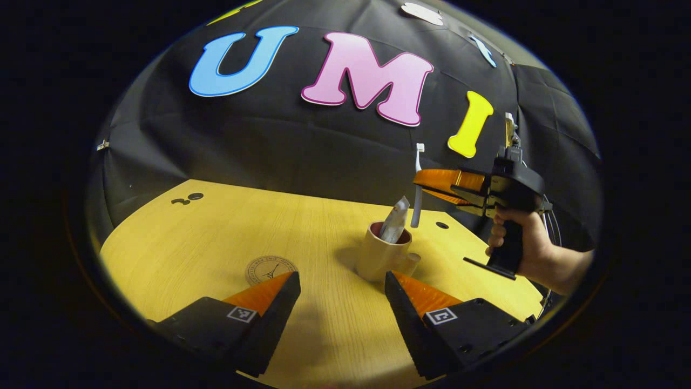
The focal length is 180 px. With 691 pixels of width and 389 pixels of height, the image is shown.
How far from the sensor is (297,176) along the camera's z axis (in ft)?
1.70

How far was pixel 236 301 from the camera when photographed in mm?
78

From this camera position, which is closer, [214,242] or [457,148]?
[214,242]

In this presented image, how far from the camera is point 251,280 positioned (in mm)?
206

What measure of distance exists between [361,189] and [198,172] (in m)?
0.59

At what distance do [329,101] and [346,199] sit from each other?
0.35 meters

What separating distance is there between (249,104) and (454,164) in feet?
2.34

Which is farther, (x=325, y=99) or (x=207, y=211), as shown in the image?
(x=325, y=99)

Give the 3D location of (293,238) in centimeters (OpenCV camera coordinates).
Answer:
(-10.7, 9.1, 33.9)

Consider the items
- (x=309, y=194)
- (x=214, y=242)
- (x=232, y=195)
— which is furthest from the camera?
(x=309, y=194)

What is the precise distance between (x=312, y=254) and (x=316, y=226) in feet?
0.36

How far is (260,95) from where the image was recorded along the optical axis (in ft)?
1.13

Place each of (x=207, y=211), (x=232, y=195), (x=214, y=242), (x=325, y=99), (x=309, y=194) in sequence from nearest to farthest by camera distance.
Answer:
(x=214, y=242)
(x=207, y=211)
(x=325, y=99)
(x=232, y=195)
(x=309, y=194)

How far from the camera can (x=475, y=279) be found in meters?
0.29

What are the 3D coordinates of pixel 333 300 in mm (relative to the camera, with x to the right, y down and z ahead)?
(-17, 166, 210)

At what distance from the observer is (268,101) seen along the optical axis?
0.36 metres

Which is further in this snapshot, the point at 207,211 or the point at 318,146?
the point at 318,146

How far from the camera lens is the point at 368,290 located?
0.24 m

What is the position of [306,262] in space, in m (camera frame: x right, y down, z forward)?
(-0.068, 0.125, 0.280)

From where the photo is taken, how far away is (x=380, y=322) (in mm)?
177

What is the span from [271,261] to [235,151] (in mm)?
397

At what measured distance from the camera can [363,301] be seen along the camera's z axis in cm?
21.7

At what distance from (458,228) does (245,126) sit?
83.4cm
